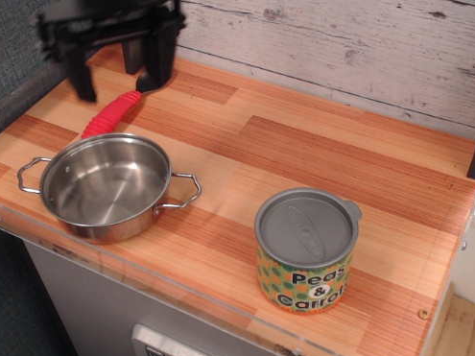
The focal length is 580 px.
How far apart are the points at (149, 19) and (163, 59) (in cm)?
2.9
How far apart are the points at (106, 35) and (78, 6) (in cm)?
2.5
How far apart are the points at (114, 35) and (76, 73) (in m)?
0.037
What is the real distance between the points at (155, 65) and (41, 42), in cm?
8.3
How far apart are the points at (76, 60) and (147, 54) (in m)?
0.069
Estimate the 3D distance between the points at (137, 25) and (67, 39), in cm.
4.9
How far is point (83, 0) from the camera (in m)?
0.382
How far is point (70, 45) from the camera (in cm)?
37.1
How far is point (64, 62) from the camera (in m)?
0.377
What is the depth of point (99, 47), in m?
0.392
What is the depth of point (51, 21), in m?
0.362
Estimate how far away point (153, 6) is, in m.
0.403
